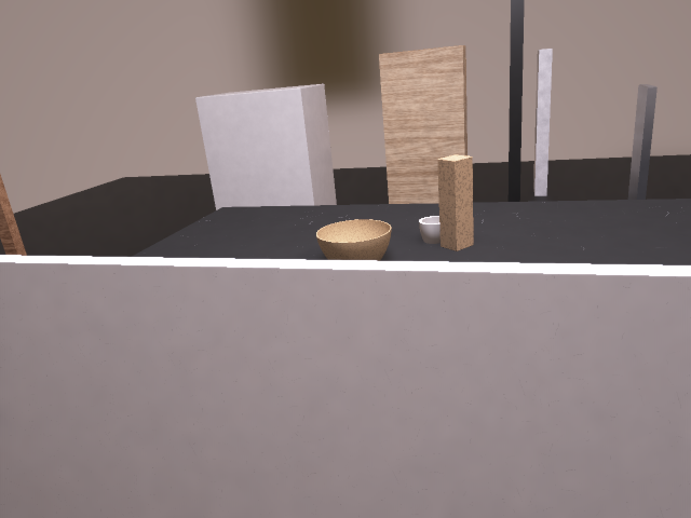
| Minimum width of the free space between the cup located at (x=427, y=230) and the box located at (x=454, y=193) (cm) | 0.8 |
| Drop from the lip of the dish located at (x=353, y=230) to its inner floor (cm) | 5.3 |
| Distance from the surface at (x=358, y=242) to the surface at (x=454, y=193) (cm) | 18.1 |
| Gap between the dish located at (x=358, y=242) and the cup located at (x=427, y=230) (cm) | 7.4 |
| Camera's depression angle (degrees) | 20 |
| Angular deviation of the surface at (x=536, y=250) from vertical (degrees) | 90 |
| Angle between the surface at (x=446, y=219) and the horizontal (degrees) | 90 |
